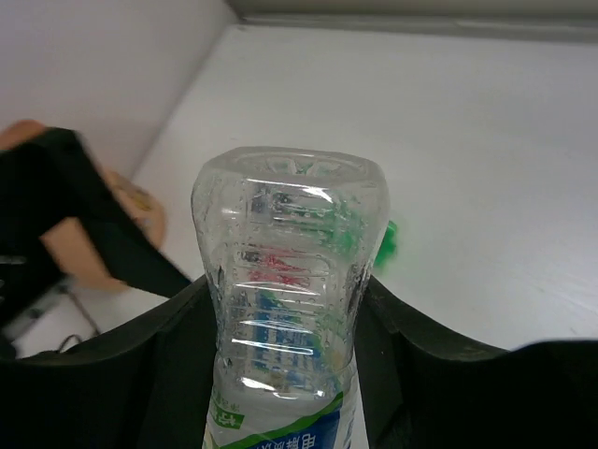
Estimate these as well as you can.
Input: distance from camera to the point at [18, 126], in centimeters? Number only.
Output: 58.0
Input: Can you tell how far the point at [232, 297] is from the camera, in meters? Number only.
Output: 0.128
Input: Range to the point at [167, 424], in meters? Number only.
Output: 0.085
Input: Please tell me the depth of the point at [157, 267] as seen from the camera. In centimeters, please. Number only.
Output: 21.5
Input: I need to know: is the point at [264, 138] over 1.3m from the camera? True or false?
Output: false
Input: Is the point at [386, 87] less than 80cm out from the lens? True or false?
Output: true
